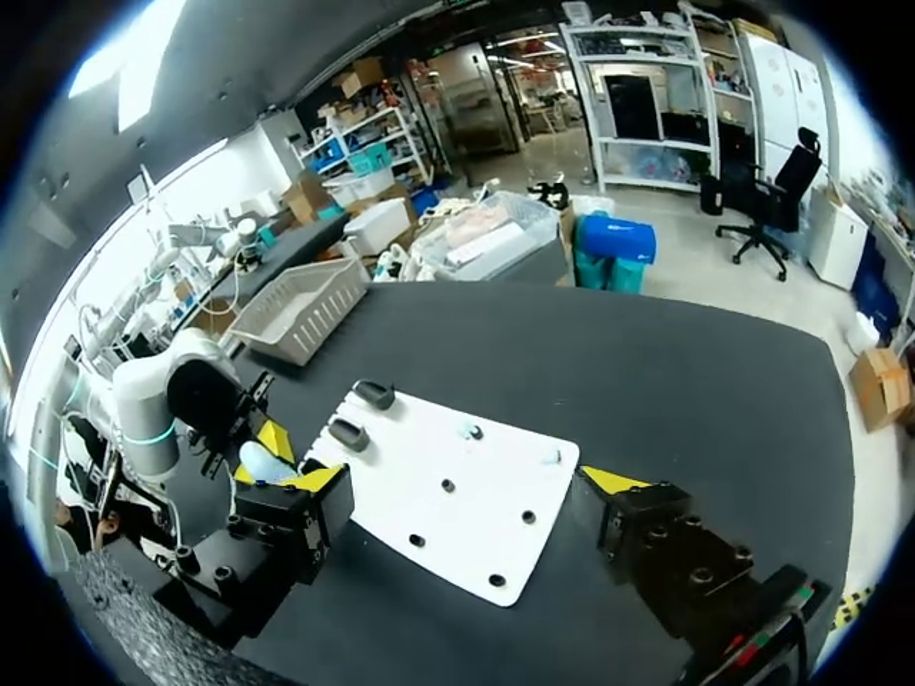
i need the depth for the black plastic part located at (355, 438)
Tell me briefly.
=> The camera is 30.0 centimeters from the black plastic part located at (355, 438).
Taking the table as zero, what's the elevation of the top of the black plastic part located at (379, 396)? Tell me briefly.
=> It reaches 3.9 centimeters.
